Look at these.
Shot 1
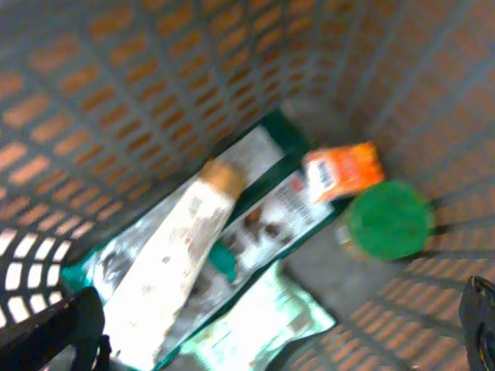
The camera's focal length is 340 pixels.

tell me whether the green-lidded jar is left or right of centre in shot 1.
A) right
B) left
A
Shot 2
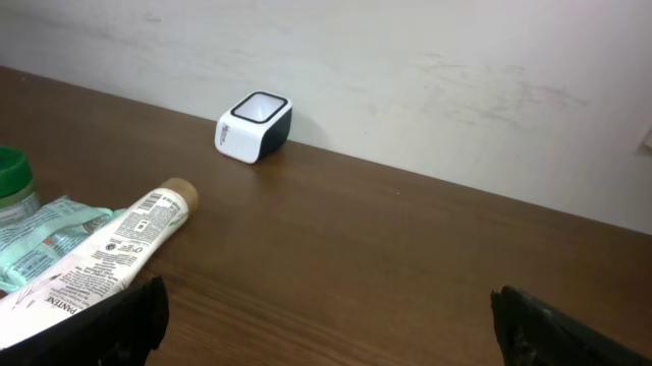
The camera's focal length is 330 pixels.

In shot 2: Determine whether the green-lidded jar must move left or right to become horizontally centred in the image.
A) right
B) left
A
